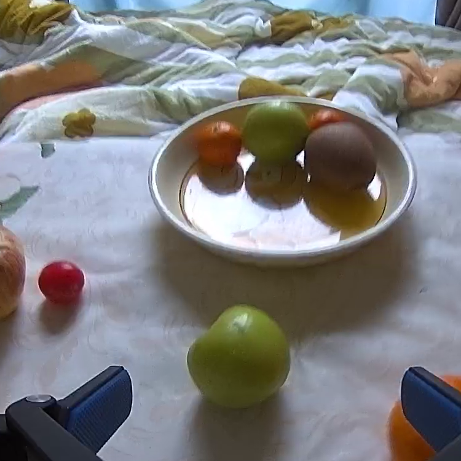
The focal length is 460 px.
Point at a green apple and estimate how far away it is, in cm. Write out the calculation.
Position in the image: (239, 356)
Endpoints: (205, 397), (277, 324)
Apparent size = √((277 − 205)² + (397 − 324)²) = 103 px
Physical size ≈ 5.1 cm
Distance from the camera = focal length × physical size / apparent size = 460 × 5.1 / 103 = 22.8 cm
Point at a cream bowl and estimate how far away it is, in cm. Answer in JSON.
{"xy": [402, 193], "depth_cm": 30.5}
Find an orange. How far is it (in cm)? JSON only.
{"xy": [407, 444], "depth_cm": 18.8}
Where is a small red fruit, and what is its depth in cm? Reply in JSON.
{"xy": [61, 282], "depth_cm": 27.3}
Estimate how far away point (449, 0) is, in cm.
115.7
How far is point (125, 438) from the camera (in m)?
0.223
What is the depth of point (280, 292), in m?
0.285
